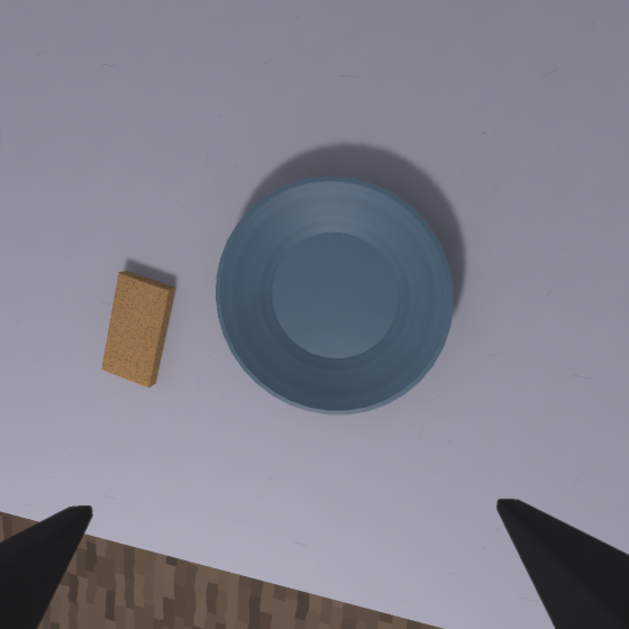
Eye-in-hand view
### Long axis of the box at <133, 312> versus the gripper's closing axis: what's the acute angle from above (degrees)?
74 degrees

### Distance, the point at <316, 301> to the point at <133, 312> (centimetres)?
13.3 cm

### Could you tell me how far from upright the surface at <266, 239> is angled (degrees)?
58 degrees

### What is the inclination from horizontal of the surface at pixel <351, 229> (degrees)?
26 degrees

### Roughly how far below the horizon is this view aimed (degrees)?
73 degrees

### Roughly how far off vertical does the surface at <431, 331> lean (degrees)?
57 degrees

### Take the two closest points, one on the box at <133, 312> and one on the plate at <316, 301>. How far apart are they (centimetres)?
4.1 cm

